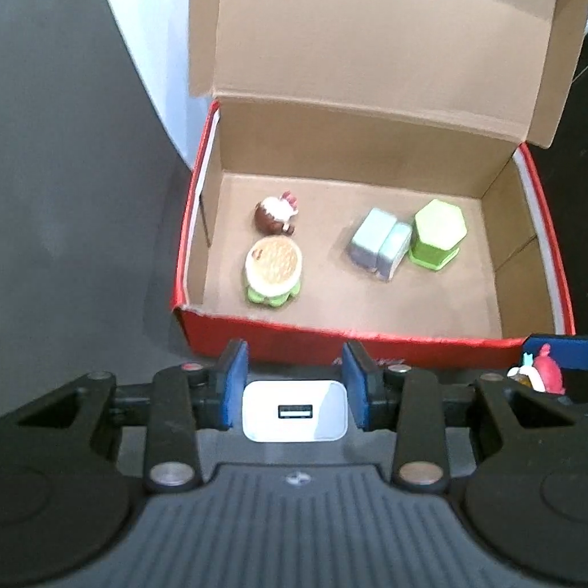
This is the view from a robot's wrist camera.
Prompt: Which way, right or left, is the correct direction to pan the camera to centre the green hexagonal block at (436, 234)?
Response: right

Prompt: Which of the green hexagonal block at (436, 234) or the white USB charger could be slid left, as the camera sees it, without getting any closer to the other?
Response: the white USB charger

